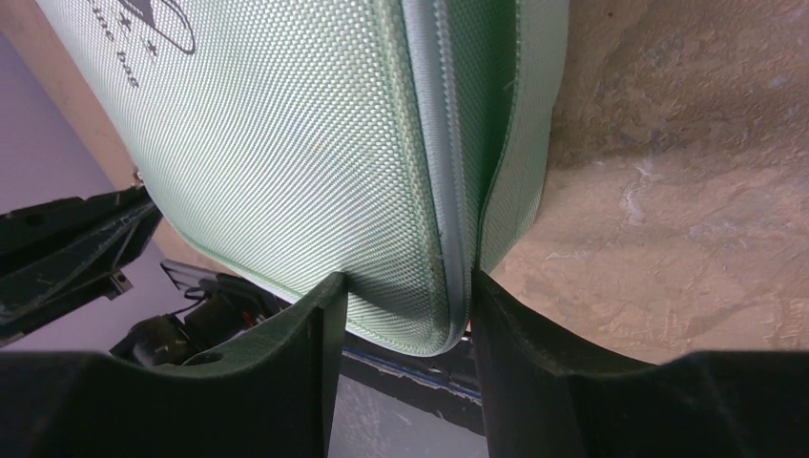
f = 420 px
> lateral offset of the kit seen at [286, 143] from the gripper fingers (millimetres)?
Best guess: 34 millimetres left.
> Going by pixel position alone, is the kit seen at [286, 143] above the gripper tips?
Yes.
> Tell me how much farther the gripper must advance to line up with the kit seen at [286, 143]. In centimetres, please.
That'd be 1.1 centimetres.
